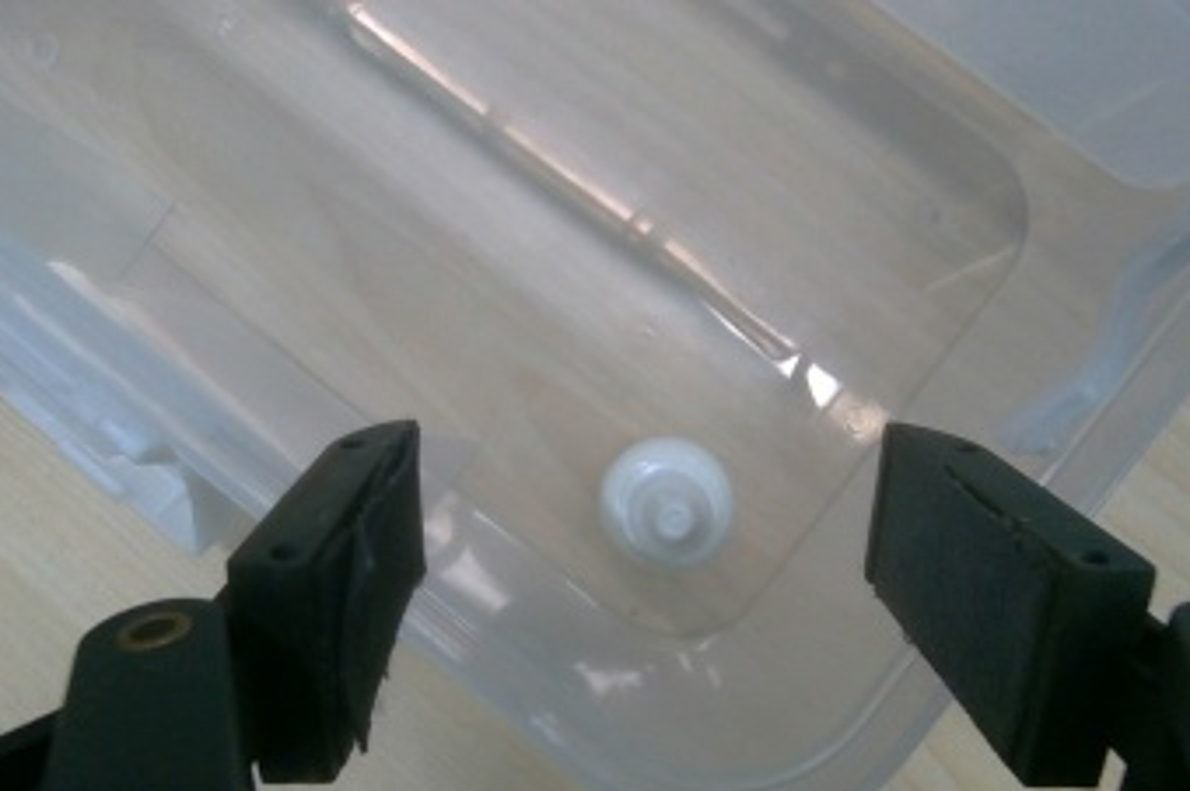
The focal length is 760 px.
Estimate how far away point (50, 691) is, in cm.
23.3
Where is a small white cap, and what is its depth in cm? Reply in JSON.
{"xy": [666, 488], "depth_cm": 22.5}
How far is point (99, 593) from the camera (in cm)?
23.4
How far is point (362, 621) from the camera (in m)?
0.079
